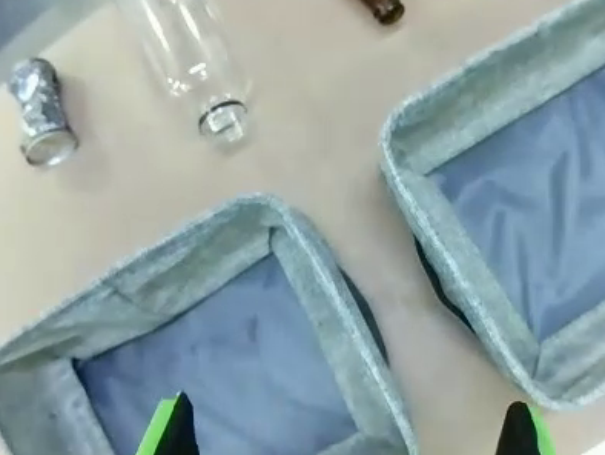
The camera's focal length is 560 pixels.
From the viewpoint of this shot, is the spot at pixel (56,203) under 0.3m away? No.
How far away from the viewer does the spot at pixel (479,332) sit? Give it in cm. 32.4cm.
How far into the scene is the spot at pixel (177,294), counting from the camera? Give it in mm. 430mm.
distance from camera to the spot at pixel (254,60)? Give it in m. 0.496m.
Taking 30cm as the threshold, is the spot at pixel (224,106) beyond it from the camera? Yes.
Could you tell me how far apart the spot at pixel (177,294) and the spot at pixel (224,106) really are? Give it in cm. 17.4cm.
